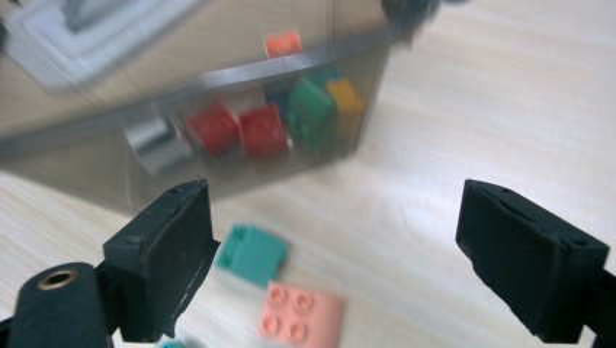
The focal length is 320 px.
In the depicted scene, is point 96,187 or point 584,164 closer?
point 96,187

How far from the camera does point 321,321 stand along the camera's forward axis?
0.18 metres

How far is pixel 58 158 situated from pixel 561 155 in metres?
0.32

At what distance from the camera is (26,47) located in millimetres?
341

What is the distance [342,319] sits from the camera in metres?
0.20

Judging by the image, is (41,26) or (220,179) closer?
(220,179)

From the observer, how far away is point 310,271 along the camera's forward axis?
214 mm

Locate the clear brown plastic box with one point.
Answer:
(218, 131)

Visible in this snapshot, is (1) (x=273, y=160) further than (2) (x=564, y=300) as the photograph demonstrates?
Yes

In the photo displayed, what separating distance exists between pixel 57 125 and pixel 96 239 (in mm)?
149

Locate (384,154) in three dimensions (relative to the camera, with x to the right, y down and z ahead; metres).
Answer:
(0.061, -0.016, 0.249)

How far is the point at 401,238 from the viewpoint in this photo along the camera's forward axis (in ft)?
0.72

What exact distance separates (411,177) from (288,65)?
0.15 metres

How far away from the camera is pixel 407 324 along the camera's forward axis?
19.4 cm

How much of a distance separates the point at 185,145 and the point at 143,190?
0.183ft

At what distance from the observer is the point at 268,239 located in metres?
0.20

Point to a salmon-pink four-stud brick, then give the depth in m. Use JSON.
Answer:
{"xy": [300, 319], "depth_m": 0.182}

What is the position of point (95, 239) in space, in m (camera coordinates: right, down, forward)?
(-0.161, 0.050, 0.238)

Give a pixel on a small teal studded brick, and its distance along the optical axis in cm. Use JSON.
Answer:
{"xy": [252, 254], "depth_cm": 19.6}

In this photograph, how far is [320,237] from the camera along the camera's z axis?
0.734 ft
